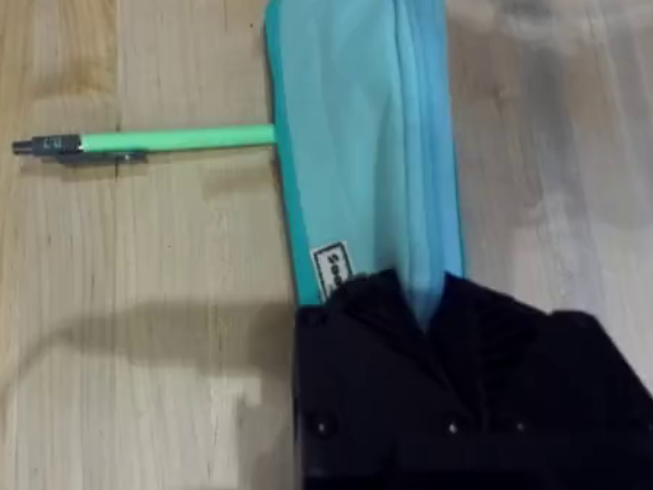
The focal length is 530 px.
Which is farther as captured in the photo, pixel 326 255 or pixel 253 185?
pixel 253 185

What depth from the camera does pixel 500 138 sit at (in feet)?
0.99

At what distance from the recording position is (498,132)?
30.3 cm

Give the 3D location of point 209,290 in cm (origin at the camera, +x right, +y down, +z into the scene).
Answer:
(-5.9, 2.3, 26.6)

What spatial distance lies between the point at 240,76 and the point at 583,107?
0.636 feet

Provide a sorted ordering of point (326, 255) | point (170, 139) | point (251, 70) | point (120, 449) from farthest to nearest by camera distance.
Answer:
point (251, 70) → point (170, 139) → point (120, 449) → point (326, 255)

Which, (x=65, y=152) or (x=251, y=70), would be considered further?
(x=251, y=70)

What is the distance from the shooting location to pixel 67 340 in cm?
25.2

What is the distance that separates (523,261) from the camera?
28.8 cm

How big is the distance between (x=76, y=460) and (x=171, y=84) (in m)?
0.20

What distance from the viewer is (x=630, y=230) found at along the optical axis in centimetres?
29.9

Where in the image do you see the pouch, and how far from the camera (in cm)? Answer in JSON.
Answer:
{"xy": [365, 123], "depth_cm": 20.3}

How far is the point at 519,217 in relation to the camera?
0.29m

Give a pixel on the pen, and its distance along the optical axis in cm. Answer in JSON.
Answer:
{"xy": [148, 144], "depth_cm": 26.6}

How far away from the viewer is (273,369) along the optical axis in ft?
0.86

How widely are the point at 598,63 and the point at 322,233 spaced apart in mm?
215

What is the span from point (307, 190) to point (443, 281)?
69mm

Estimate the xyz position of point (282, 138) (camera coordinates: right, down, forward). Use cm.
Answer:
(-1.9, -4.7, 23.2)

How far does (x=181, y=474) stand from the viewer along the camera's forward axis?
246mm
